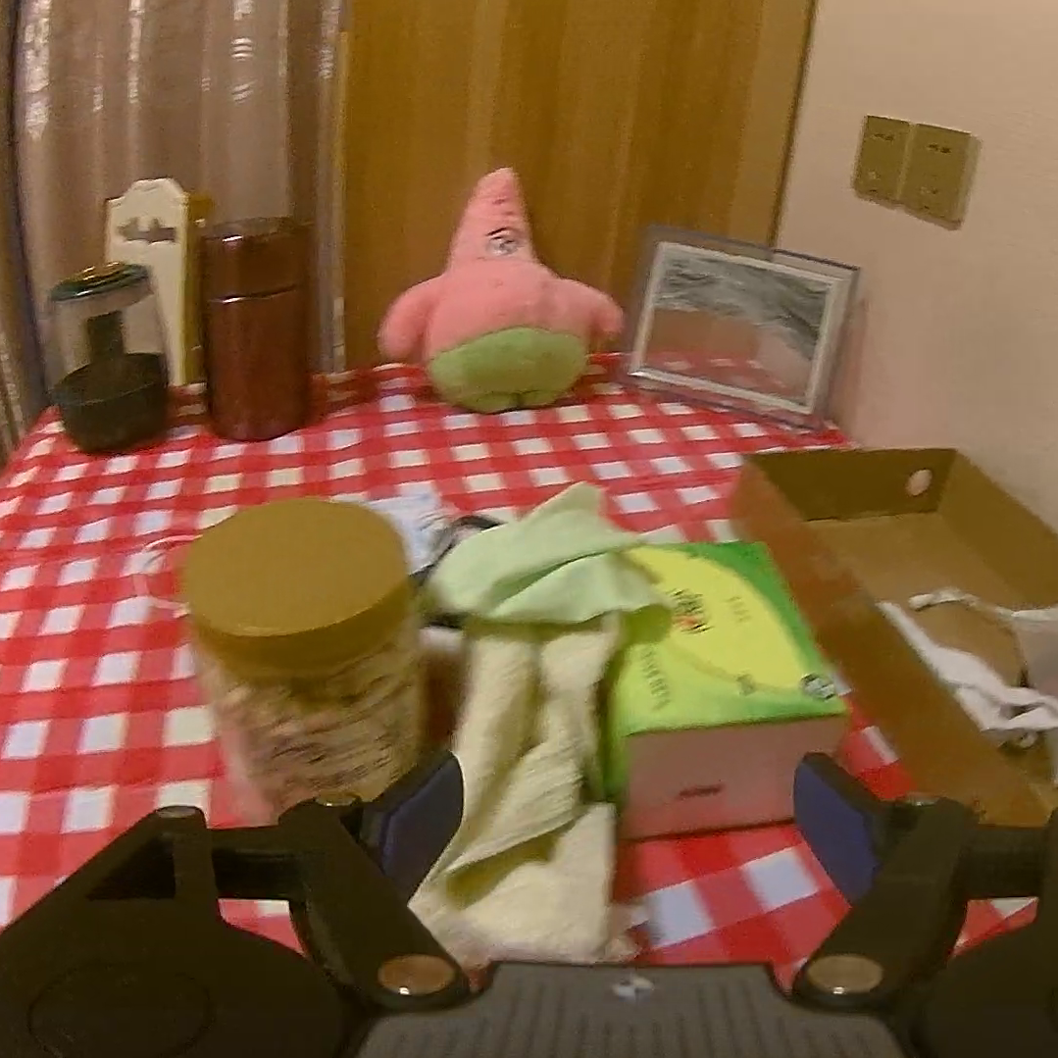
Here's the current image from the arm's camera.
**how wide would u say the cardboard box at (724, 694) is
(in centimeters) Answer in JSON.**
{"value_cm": 9.6}

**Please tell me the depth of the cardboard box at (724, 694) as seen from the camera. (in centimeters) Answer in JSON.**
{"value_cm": 28.9}

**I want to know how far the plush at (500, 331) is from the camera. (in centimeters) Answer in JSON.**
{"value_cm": 61.9}

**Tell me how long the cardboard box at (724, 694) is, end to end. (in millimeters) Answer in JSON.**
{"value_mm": 142}

